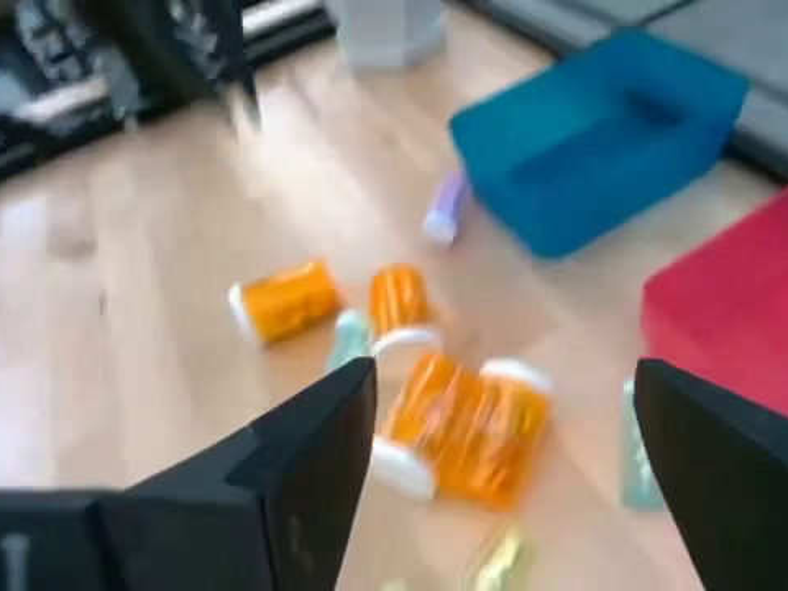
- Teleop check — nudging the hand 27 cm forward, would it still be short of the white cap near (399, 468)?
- no
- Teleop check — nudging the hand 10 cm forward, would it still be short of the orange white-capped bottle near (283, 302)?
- yes
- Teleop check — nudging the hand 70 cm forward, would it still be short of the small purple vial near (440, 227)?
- no
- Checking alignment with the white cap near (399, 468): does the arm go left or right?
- Easy: left.
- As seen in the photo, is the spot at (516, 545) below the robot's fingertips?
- Yes.
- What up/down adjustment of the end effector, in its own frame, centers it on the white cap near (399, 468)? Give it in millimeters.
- The TCP, moving up or down in the tool frame to center on the white cap near (399, 468), needs to go 134 mm down.
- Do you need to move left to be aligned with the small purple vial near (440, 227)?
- yes
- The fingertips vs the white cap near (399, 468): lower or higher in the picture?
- The fingertips are higher in the picture.
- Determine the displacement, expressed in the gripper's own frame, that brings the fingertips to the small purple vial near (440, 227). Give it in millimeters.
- Measured from the fingertips in the tool frame, the small purple vial near (440, 227) lies 22 mm left, 39 mm down and 304 mm forward.
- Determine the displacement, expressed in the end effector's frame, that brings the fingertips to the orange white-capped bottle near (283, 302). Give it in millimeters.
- Measured from the fingertips in the gripper's frame, the orange white-capped bottle near (283, 302) lies 129 mm left, 78 mm down and 242 mm forward.
